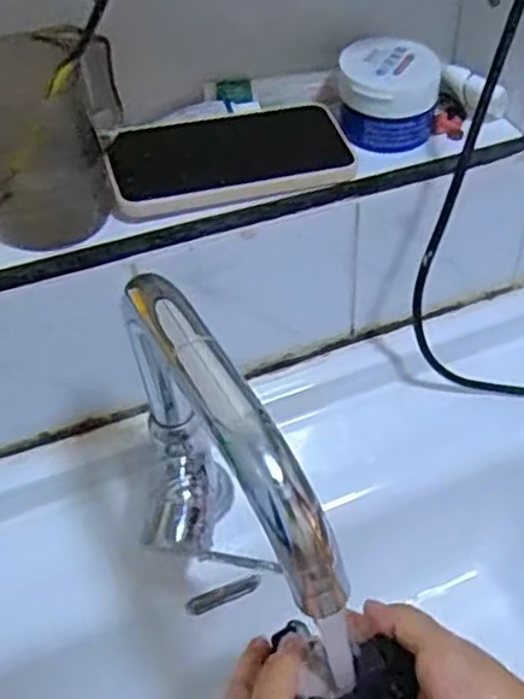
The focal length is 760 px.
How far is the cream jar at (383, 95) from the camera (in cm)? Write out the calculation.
Edges: (389, 37), (389, 153)
Physical size ≈ 7.8 cm
Apparent size = 153 - 37 = 116 px
Distance = focal length · physical size / apparent size = 760 · 7.8 / 116 = 51.1 cm
